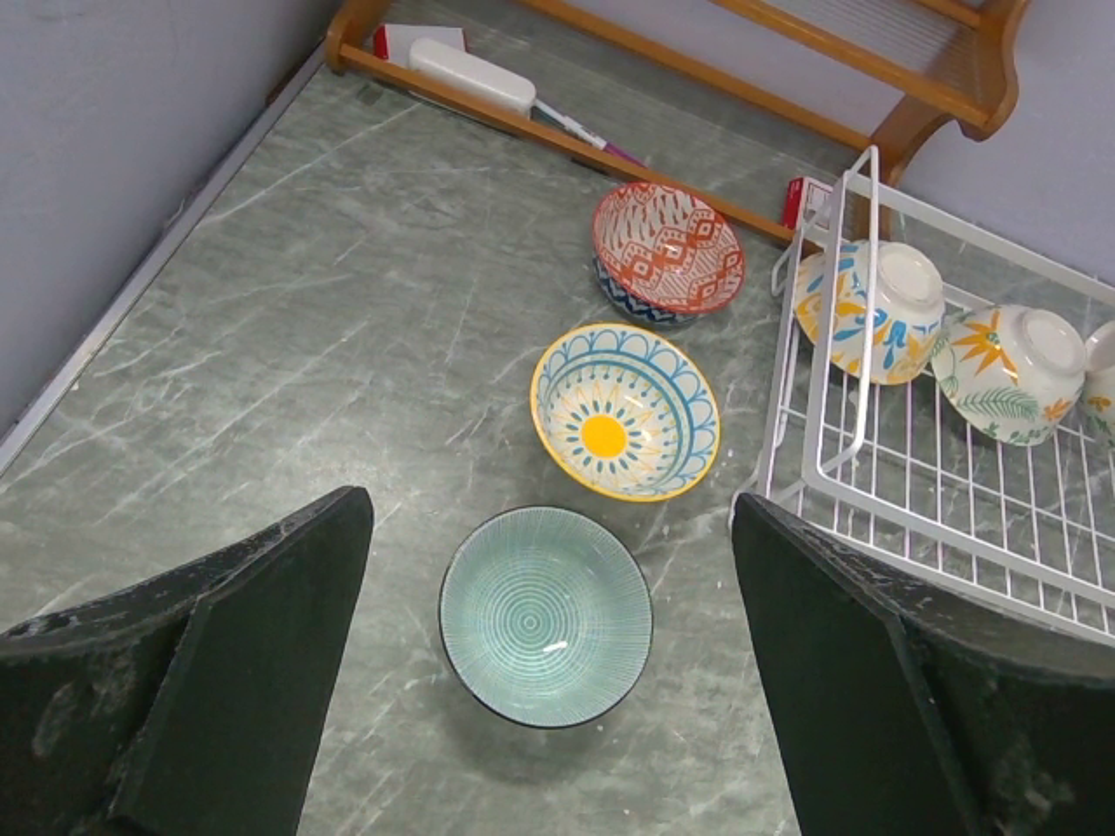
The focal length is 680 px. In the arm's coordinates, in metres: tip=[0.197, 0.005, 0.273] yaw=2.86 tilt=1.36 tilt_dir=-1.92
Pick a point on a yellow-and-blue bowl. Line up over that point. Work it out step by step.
Yellow-and-blue bowl: at (628, 410)
Spot straight below the gripper: (422, 669)
Gap right in the image ≈ 0.122 m
Gap up in the image ≈ 0.173 m
Image right, in the arm's axes = (cos(yaw), sin(yaw)) = (cos(2.86), sin(2.86)) = (-0.961, 0.278)
Image up, in the arm's axes = (-sin(yaw), cos(yaw)) = (-0.278, -0.961)
Move = gap right × image right + gap up × image up = 0.122 × (-0.961, 0.278) + 0.173 × (-0.278, -0.961) = (-0.165, -0.132) m
Target = tip + move = (0.197, 0.005) + (-0.165, -0.132) = (0.032, -0.127) m
Distance to move = √((-0.165)² + (-0.132)²) = 0.211 m
Lined up to begin with (within 0.02 m)? 0.211 ≥ 0.02, so no
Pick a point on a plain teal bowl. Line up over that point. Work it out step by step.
Plain teal bowl: at (547, 613)
Spot straight below the gripper: (422, 669)
Gap right in the image ≈ 0.068 m
Gap up in the image ≈ 0.032 m
Image right, in the arm's axes = (cos(yaw), sin(yaw)) = (cos(2.86), sin(2.86)) = (-0.961, 0.278)
Image up, in the arm's axes = (-sin(yaw), cos(yaw)) = (-0.278, -0.961)
Move = gap right × image right + gap up × image up = 0.068 × (-0.961, 0.278) + 0.032 × (-0.278, -0.961) = (-0.074, -0.012) m
Target = tip + move = (0.197, 0.005) + (-0.074, -0.012) = (0.123, -0.007) m
Distance to move = √((-0.074)² + (-0.012)²) = 0.075 m
Lined up to begin with (within 0.02 m)? 0.075 ≥ 0.02, so no
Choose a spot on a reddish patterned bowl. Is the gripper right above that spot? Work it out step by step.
Reddish patterned bowl: at (668, 246)
Spot straight below the gripper: (422, 669)
Gap right in the image ≈ 0.158 m
Gap up in the image ≈ 0.321 m
Image right, in the arm's axes = (cos(yaw), sin(yaw)) = (cos(2.86), sin(2.86)) = (-0.961, 0.278)
Image up, in the arm's axes = (-sin(yaw), cos(yaw)) = (-0.278, -0.961)
Move = gap right × image right + gap up × image up = 0.158 × (-0.961, 0.278) + 0.321 × (-0.278, -0.961) = (-0.241, -0.265) m
Target = tip + move = (0.197, 0.005) + (-0.241, -0.265) = (-0.044, -0.260) m
Distance to move = √((-0.241)² + (-0.265)²) = 0.358 m
Lined up (within 0.02 m)? 0.358 ≥ 0.02, so no
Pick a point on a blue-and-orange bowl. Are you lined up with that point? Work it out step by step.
Blue-and-orange bowl: at (873, 312)
Spot straight below the gripper: (422, 669)
Gap right in the image ≈ 0.274 m
Gap up in the image ≈ 0.233 m
Image right, in the arm's axes = (cos(yaw), sin(yaw)) = (cos(2.86), sin(2.86)) = (-0.961, 0.278)
Image up, in the arm's axes = (-sin(yaw), cos(yaw)) = (-0.278, -0.961)
Move = gap right × image right + gap up × image up = 0.274 × (-0.961, 0.278) + 0.233 × (-0.278, -0.961) = (-0.328, -0.148) m
Target = tip + move = (0.197, 0.005) + (-0.328, -0.148) = (-0.131, -0.143) m
Distance to move = √((-0.328)² + (-0.148)²) = 0.360 m
Lined up (within 0.02 m)? 0.360 ≥ 0.02, so no
